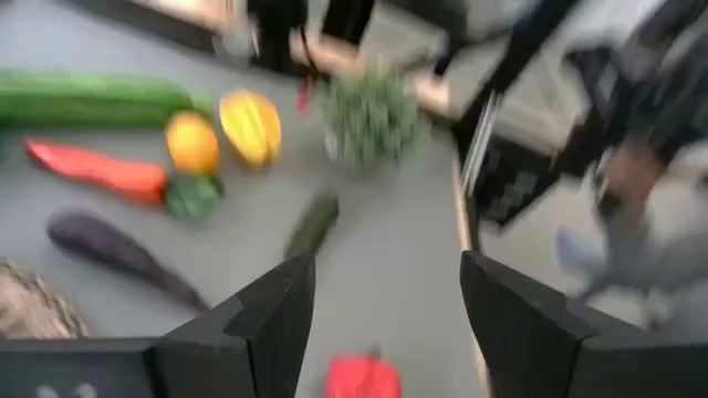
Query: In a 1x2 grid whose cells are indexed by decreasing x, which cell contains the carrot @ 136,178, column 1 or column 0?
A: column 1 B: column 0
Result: A
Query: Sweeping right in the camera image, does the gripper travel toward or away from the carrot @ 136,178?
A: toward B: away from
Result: B
